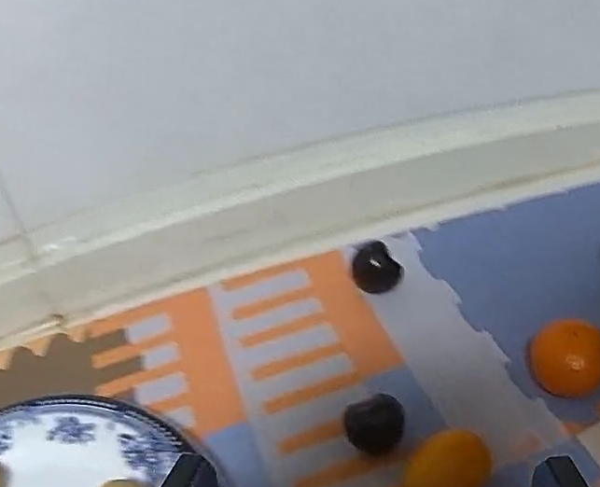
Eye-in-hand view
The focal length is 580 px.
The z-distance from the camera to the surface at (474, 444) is 212mm.
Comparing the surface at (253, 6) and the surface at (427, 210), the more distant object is the surface at (427, 210).
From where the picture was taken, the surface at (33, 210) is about 332mm away.
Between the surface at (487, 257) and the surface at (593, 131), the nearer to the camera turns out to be the surface at (487, 257).
